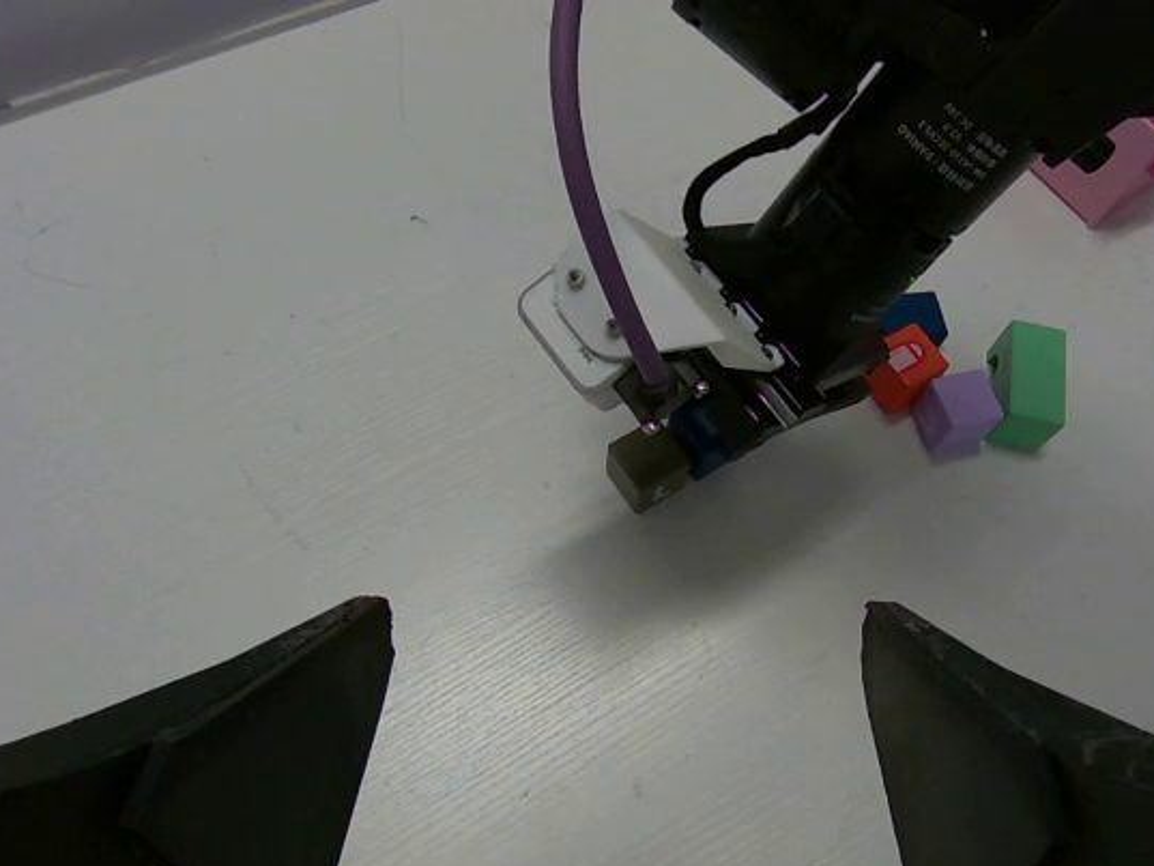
> If this photo were mirrored left to right, would the purple block near (957,409) end up on the left half? Return JSON.
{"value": "yes"}
> After a vertical flip of this frame, where would the green block near (1028,353) appear: left or right? Return JSON.
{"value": "right"}
> If the image is split into two equal columns numbered 0 and 1 from the left, which holds the green block near (1028,353), column 0 or column 1? Return JSON.
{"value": "column 1"}
